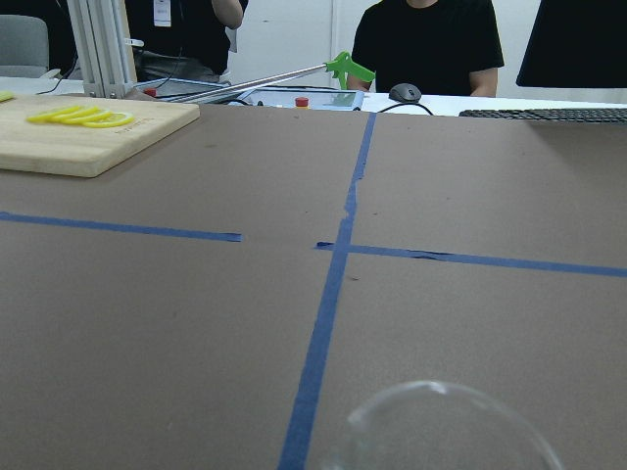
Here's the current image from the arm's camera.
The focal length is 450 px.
camera to the spot at pixel x=382, y=451 distance pls
(in inches) Digits only.
Answer: 6.9
Can you estimate how far the spot at pixel x=382, y=451 is from the spot at pixel x=214, y=60 (inches)? Digits only.
Answer: 67.2
How far does the spot at pixel x=448, y=344 lie from the point of view of this shot (inches)? Digits only.
Answer: 9.0
Give me the depth of the spot at pixel x=87, y=297. (in inches) Digits only.
Answer: 10.2
What's the distance from my viewpoint to the spot at pixel x=26, y=107 (inches)? Digits only.
Answer: 22.9
